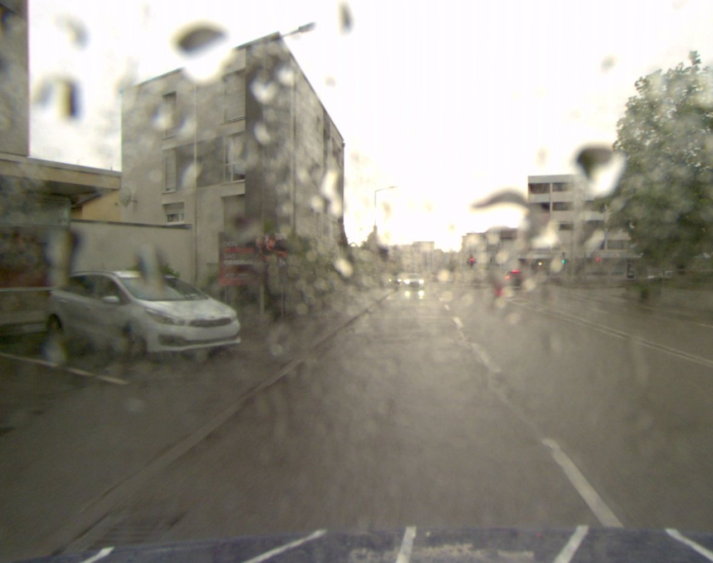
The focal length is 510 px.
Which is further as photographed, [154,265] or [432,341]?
[154,265]

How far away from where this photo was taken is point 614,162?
30864 mm

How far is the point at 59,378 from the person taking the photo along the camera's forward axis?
813 cm

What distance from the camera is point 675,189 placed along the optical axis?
26.1m

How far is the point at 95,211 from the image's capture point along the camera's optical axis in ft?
144

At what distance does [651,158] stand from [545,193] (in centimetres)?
4376

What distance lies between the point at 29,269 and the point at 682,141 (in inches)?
1159

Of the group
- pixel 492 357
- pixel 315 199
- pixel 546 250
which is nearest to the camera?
pixel 492 357

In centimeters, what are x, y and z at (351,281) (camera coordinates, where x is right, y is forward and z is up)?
(-4, 2984, 3)

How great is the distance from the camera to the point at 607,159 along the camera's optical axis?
30.9 metres

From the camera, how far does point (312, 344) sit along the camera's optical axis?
35.5ft

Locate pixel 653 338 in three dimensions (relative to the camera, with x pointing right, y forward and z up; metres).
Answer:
(6.74, 10.73, -1.29)

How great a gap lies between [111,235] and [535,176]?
6022 centimetres

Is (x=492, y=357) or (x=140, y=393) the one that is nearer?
(x=140, y=393)

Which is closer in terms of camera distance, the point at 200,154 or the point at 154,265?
the point at 154,265

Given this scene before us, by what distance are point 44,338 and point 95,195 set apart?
4.19 meters

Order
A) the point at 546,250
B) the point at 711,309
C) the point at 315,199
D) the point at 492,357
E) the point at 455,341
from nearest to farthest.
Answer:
1. the point at 492,357
2. the point at 455,341
3. the point at 711,309
4. the point at 315,199
5. the point at 546,250

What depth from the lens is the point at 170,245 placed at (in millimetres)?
25457

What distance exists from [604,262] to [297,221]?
4762cm

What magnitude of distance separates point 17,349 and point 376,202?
111 ft

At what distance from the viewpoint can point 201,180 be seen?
25734 mm

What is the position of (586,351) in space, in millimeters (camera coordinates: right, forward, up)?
(4524, 9414, -1355)

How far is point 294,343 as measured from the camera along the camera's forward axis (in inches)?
436
